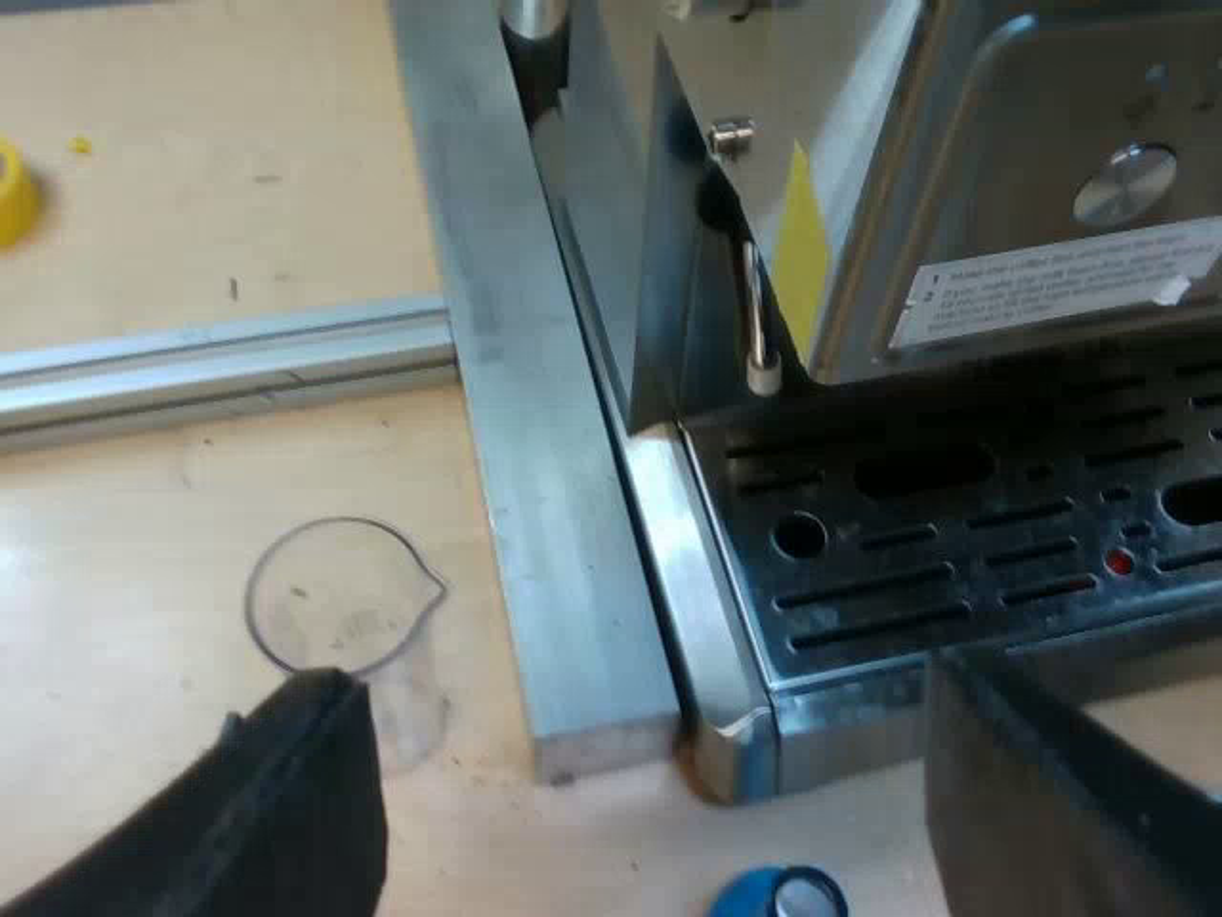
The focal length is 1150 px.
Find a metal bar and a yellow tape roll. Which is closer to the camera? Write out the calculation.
Metal bar: pixel (587, 640), depth ≈ 40.3 cm
Yellow tape roll: pixel (20, 191), depth ≈ 54.0 cm
Depths: 40.3 < 54.0
Answer: metal bar
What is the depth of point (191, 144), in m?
0.584
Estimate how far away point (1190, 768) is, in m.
0.444
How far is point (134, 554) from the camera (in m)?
0.468
